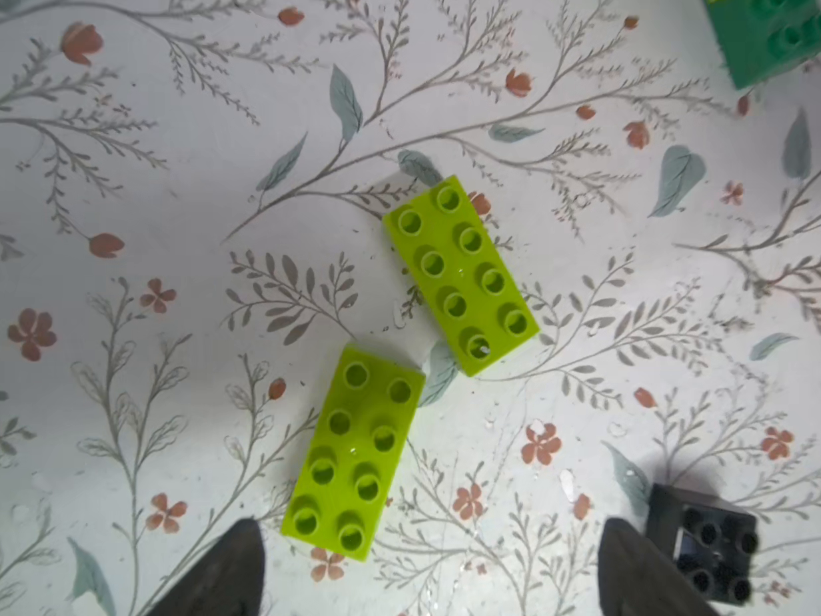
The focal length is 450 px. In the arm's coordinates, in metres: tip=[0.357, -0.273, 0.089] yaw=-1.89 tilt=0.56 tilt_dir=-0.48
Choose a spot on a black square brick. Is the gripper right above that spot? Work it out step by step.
Black square brick: pixel (703, 555)
Going straight down, the gripper lands at: (418, 444)
Error right in the image: about 0.106 m
Error up in the image: about -0.038 m
Image right, in the arm's axes = (cos(yaw), sin(yaw)) = (cos(-1.89), sin(-1.89)) = (-0.314, -0.949)
Image up, in the arm's axes = (-sin(yaw), cos(yaw)) = (0.949, -0.314)
Move = error right * image right + error up * image up = 0.106 * (-0.314, -0.949) + (-0.038) * (0.949, -0.314) = (-0.069, -0.089) m
Goal = tip + move = (0.357, -0.273) + (-0.069, -0.089) = (0.288, -0.362) m
Distance to move = sqrt((-0.069)^2 + (-0.089)^2) = 0.113 m
Lined up (within 0.02 m)? 0.113 >= 0.02, so no
